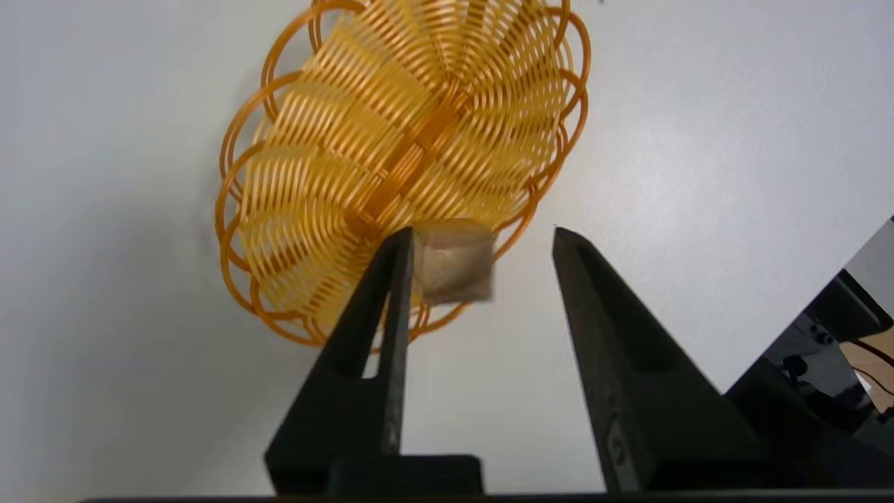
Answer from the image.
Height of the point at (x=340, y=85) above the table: 3.0 centimetres.
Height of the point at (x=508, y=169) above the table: 2.0 centimetres.
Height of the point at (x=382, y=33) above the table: 3.2 centimetres.
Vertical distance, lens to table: 23.5 centimetres.
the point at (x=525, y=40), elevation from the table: 3.1 centimetres.
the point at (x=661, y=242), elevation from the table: 0.0 centimetres.
